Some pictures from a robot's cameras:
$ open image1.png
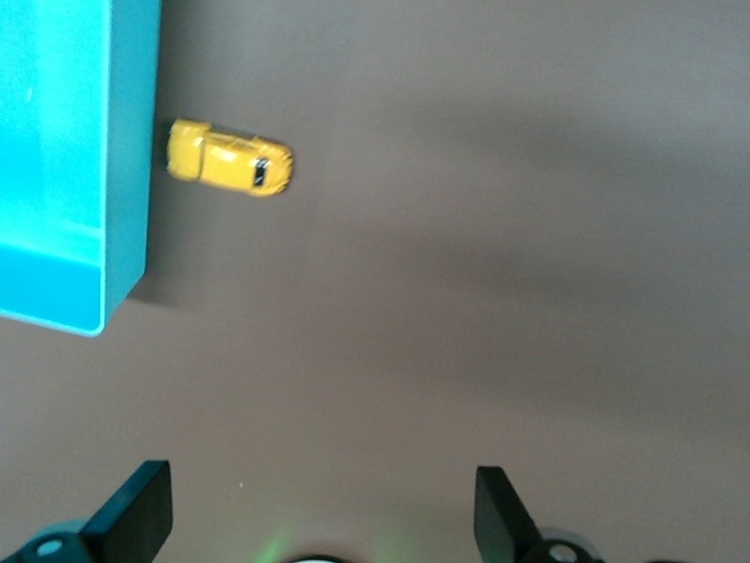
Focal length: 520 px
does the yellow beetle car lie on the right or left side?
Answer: left
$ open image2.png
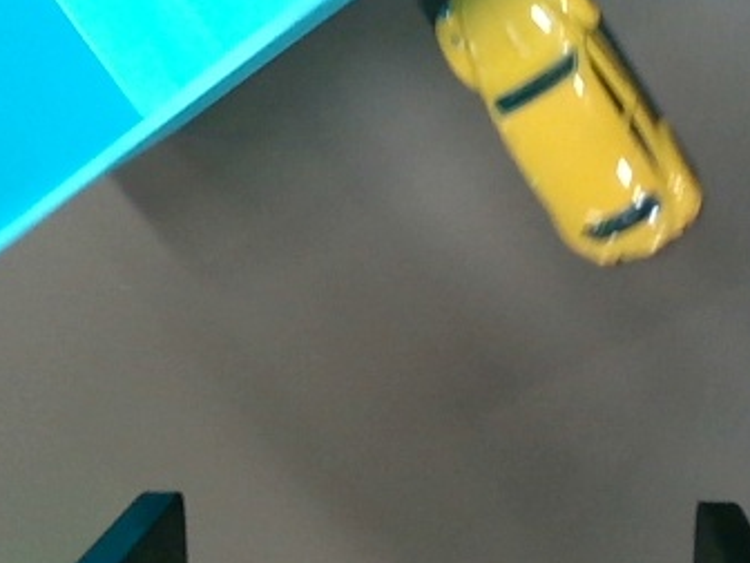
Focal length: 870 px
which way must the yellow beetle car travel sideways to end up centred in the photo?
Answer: left
